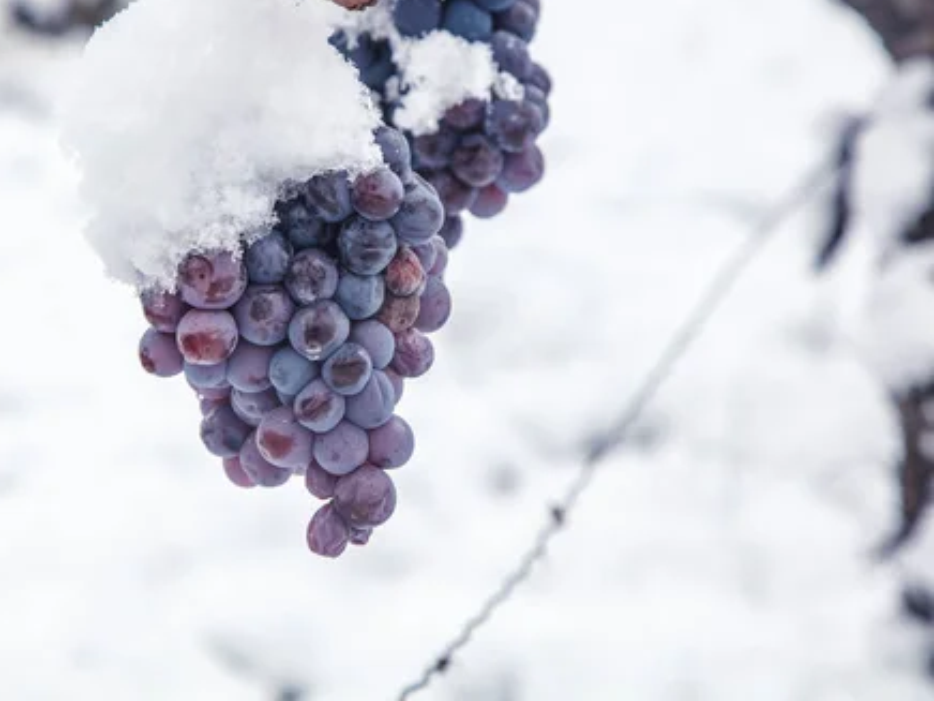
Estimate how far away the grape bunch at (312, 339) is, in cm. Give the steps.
Endpoints: (141, 367), (423, 177)
Real size ≈ 8.7 cm
Apparent size = √((423 - 141)² + (367 - 177)²) = 340 px
Focal length ≈ 3380 px
Distance = focal length × real size / apparent size = 3380 × 8.7 / 340 = 86.5 cm
